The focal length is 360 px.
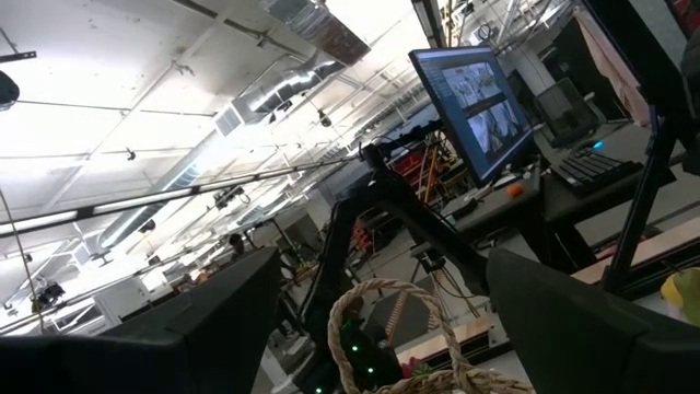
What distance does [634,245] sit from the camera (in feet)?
1.813

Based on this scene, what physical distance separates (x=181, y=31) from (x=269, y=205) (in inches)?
110.63

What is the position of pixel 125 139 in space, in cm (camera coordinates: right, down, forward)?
(-214.0, -57.2, 329.5)

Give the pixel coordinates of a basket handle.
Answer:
(336, 327)

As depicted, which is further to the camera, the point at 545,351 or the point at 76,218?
the point at 76,218

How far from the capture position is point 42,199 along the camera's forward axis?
3349 mm

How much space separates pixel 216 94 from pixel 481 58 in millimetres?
2906

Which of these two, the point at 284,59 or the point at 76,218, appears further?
the point at 284,59

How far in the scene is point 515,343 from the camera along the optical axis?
0.091 m

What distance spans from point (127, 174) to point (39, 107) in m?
1.488

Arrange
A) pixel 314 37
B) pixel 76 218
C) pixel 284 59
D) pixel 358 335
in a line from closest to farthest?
1. pixel 358 335
2. pixel 76 218
3. pixel 314 37
4. pixel 284 59

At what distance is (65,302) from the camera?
4359 mm

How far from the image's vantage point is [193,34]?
8.654ft

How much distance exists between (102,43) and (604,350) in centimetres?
294.3

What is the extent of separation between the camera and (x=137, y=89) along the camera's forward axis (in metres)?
2.814

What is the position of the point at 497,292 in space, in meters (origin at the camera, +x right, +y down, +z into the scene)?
(0.041, 0.026, 0.100)

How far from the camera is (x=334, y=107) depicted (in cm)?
506.8

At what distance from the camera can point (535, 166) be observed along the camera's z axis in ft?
4.041
